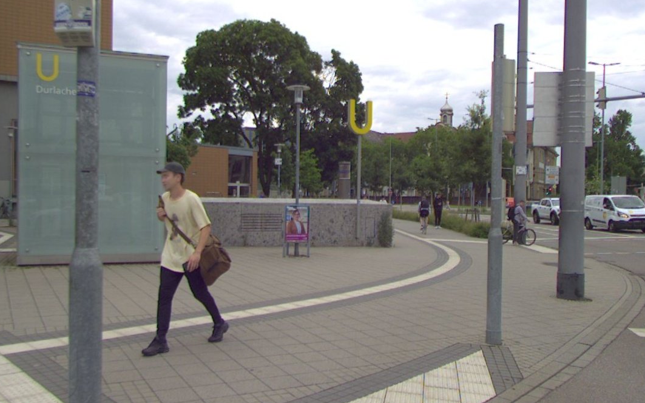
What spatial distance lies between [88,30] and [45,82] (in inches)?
390

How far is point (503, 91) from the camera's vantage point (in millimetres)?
6755

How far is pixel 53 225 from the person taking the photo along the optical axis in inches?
462

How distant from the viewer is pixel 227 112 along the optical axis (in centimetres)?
7282

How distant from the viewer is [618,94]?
24577 mm

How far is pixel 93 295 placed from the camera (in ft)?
27.3

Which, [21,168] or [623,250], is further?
[623,250]

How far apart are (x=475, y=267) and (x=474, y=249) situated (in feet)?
18.4

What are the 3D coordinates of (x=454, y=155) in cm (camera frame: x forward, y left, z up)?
(3322, -722, 246)

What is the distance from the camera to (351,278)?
35.7 ft

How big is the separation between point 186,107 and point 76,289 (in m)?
58.0

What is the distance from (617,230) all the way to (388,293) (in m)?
26.9

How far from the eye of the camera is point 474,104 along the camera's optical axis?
33.3 meters

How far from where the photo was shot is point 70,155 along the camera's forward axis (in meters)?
11.9

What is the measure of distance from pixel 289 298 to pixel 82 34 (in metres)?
6.33

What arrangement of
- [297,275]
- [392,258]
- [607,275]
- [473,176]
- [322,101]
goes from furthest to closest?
[322,101]
[473,176]
[392,258]
[607,275]
[297,275]

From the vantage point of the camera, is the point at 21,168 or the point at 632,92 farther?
the point at 632,92

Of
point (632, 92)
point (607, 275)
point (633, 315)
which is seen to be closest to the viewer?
point (633, 315)

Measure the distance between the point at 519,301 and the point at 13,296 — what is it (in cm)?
738

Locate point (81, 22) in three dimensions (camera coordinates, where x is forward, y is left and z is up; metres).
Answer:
(2.82, 1.13, 0.81)

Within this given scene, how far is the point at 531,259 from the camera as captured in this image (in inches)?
656

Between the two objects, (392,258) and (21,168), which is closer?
(21,168)

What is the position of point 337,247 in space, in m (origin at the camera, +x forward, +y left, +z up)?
(17.79, -0.42, -1.30)
